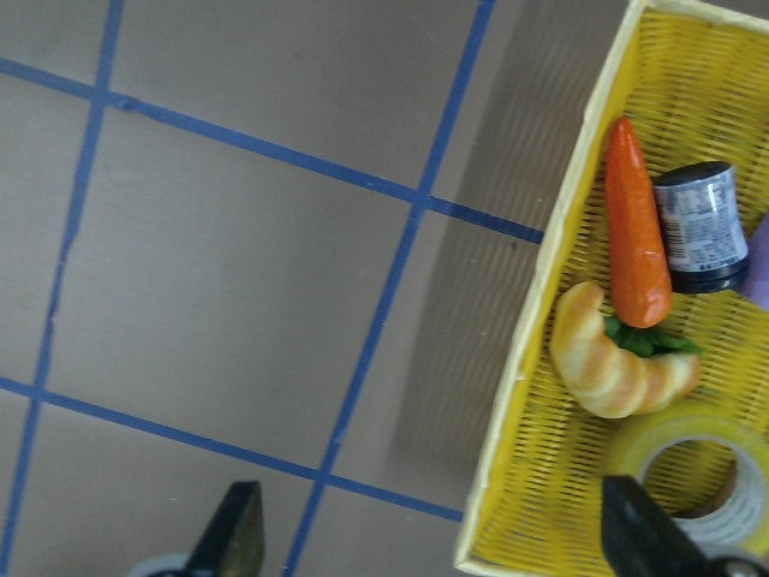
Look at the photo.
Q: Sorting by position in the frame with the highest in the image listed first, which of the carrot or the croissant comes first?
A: the carrot
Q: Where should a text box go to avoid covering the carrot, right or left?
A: left
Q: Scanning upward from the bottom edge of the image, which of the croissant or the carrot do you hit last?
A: the carrot
